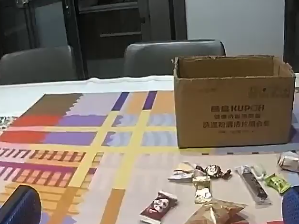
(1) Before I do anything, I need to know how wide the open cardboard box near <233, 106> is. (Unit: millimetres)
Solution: 231 millimetres
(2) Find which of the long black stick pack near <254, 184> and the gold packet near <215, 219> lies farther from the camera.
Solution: the long black stick pack
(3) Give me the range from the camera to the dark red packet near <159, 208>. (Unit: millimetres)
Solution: 419 millimetres
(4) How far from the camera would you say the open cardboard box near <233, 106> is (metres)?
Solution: 0.541 metres
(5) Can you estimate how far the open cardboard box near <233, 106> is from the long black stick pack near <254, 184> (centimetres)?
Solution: 15.8 centimetres
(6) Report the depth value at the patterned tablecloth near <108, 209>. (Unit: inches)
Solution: 17.5 inches
